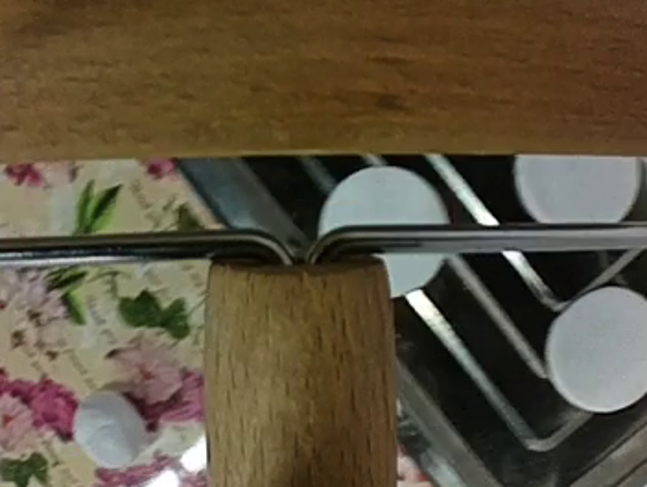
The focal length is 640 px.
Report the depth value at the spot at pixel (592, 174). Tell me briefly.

The depth is 25.8 centimetres.

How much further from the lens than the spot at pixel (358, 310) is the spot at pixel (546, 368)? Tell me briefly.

The spot at pixel (546, 368) is farther by 19.0 centimetres.

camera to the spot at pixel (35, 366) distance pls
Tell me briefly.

It's 29.4 centimetres away.

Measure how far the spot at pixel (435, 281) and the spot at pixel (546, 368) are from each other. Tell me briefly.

Looks like 6.2 centimetres.

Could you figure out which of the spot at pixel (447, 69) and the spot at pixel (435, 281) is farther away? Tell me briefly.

The spot at pixel (435, 281), it's more distant.

